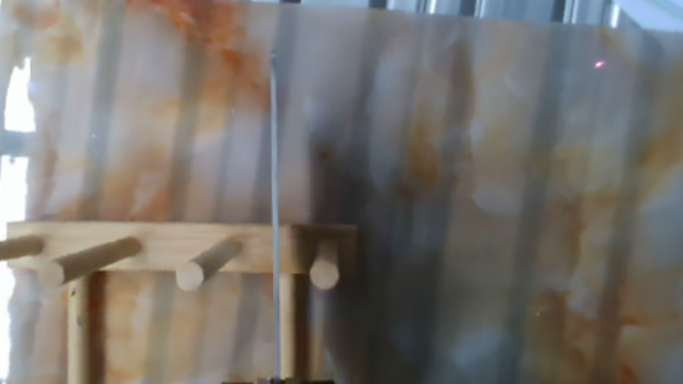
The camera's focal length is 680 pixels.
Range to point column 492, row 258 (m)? 0.314
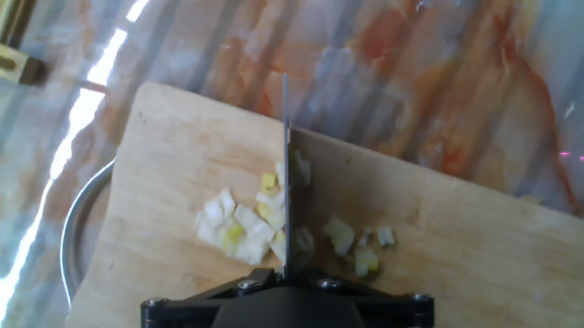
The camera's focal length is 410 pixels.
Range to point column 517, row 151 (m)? 0.282
